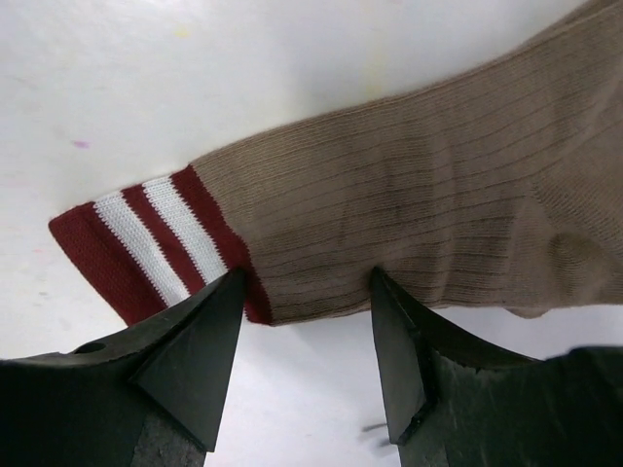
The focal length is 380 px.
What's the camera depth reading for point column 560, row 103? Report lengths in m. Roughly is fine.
0.10 meters
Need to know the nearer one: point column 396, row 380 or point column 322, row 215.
point column 396, row 380
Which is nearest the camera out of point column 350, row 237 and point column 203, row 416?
point column 203, row 416
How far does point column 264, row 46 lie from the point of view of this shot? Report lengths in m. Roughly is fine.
0.10 meters
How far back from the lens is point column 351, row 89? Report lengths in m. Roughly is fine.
0.11 meters
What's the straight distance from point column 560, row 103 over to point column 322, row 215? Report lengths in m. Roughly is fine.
0.08 meters
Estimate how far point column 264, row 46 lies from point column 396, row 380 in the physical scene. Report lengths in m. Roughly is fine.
0.09 meters
